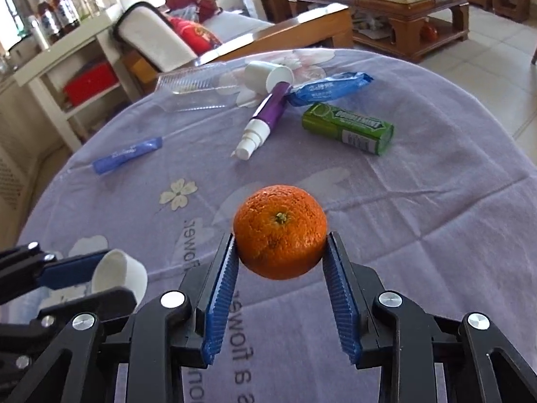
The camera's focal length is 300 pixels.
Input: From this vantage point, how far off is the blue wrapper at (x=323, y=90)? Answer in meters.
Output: Close to 0.275 meters.
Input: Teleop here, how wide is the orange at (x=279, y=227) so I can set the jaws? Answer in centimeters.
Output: It measures about 3.6 centimeters.
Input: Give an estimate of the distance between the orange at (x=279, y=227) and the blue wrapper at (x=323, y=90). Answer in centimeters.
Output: It's about 19.6 centimeters.
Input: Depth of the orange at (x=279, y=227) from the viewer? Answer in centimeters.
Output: The camera is 11.1 centimeters from the orange at (x=279, y=227).
